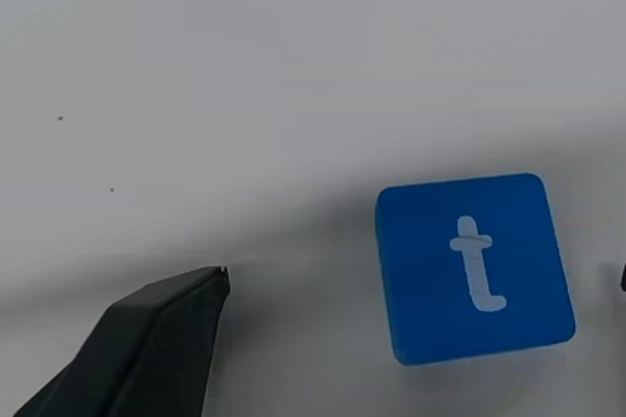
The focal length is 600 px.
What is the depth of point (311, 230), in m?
0.125
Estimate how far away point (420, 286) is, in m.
0.113
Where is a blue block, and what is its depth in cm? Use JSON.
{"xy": [472, 274], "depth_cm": 11.4}
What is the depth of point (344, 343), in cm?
11.7
